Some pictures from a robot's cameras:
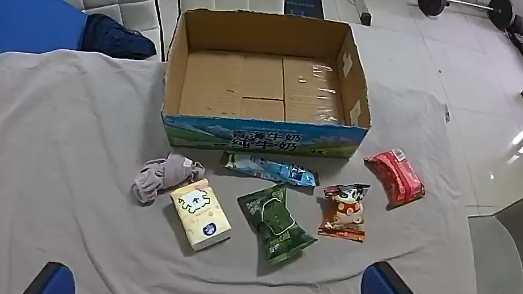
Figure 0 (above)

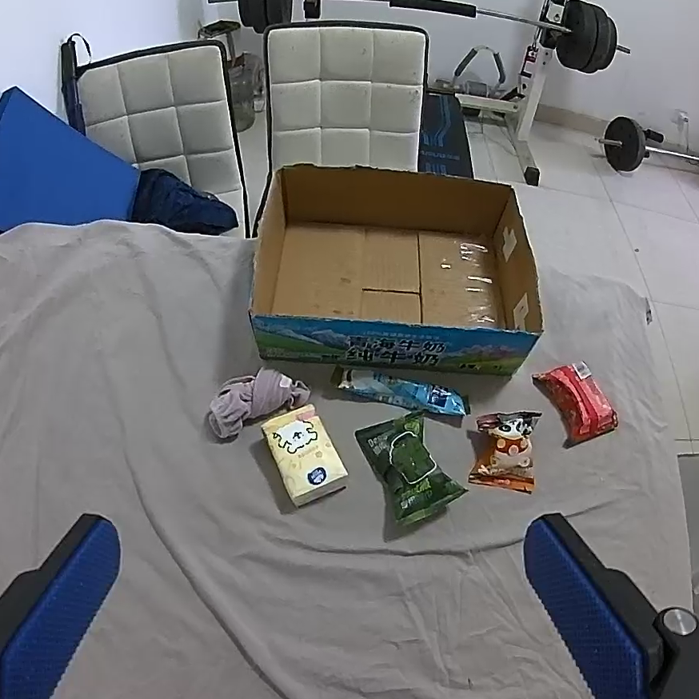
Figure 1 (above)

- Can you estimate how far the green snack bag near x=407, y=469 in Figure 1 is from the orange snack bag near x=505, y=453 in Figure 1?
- Around 117mm.
